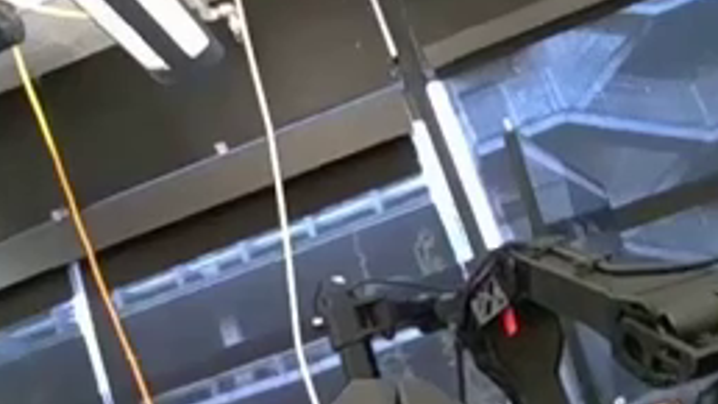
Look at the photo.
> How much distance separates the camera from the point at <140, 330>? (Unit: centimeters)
331.7 cm
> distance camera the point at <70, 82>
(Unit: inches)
140.2 in
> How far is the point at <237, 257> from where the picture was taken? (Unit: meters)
3.350 m
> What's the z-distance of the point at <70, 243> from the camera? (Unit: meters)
3.395 m
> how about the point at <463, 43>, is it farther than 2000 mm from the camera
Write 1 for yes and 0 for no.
1
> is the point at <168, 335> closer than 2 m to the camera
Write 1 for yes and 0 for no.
0
